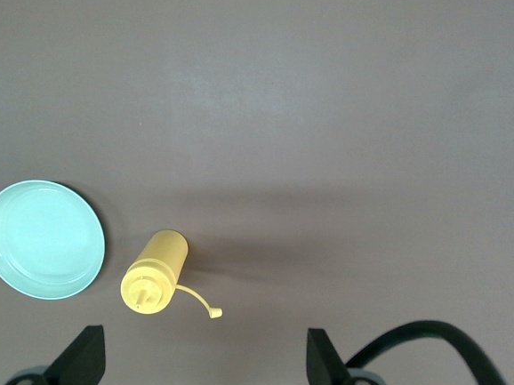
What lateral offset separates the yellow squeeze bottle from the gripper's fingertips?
left by 0.082 meters
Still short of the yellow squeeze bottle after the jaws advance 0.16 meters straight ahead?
yep
